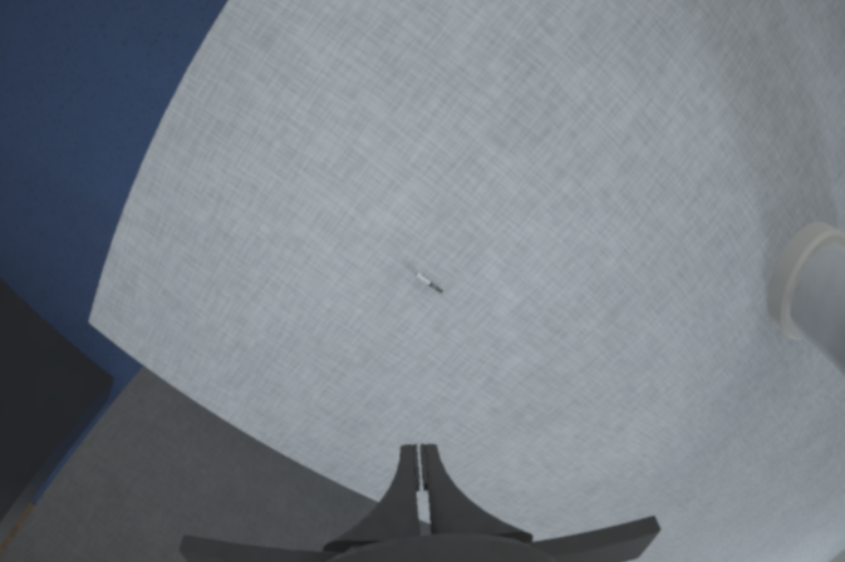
To reach the bolt near (428, 282), how far do I go left or right, up or down, forward or back?
Answer: right: 13 mm; up: 5 mm; forward: 111 mm
Which way is the spot at (819, 67) from the gripper, left or right?
[a] right
[b] left
Answer: a
What offset, measured in the gripper's frame, separates the fingertips from the spot at (602, 467)?
[a] left: 164 mm; down: 163 mm; forward: 101 mm
[b] right: 164 mm; down: 163 mm; forward: 101 mm
[c] left: 164 mm; up: 163 mm; forward: 101 mm
[d] right: 164 mm; up: 163 mm; forward: 101 mm
Answer: b
How far ahead of the fingertips, along the gripper's axis, is the spot at (383, 452)?
[a] 75 mm
[b] 114 mm
Answer: b
From the wrist cam's point of view, where is the spot at (383, 452) relative to the gripper's aim, horizontally and vertically?
[a] left: 13 mm; down: 136 mm
[b] left: 13 mm; up: 136 mm
Answer: a
How far vertically does the spot at (819, 67) sit from the gripper's forward line, in the gripper's own frame?
[a] up: 163 mm
[b] down: 163 mm
Answer: a
How far must you still advance to be level with the spot at (819, 67)?
[a] 401 mm
[b] 98 mm
[c] 48 mm
[d] 198 mm
Answer: b
